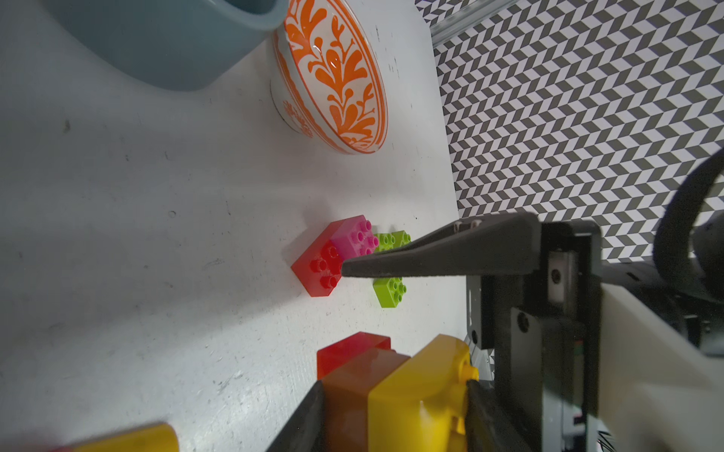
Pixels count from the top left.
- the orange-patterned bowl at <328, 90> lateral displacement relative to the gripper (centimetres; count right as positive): -5
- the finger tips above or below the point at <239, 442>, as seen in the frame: above
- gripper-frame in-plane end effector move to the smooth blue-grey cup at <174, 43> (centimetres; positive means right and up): (-9, +11)
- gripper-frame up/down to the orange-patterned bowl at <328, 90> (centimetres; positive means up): +10
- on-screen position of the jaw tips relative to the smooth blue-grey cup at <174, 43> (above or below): below
